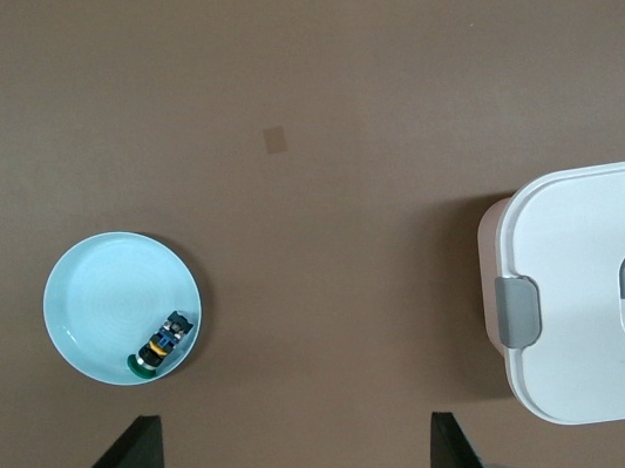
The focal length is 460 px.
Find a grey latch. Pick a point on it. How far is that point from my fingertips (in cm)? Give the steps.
Where the fingertips would meet: pixel (300, 422), depth ≈ 16.4 cm
Grey latch: pixel (518, 312), depth ≈ 40.1 cm
Ahead = object depth - fingertip depth = 40.1 - 16.4 = 23.7 cm
Right of the fingertips ≈ 17.9 cm
Down from the fingertips ≈ -0.7 cm
Distance = sqrt(ahead^2 + right^2 + down^2) = sqrt(23.7^2 + 17.9^2 + (-0.7)^2) = 29.7 cm
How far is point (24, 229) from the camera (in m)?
0.541
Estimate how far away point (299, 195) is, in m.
0.543
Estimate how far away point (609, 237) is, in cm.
39.7
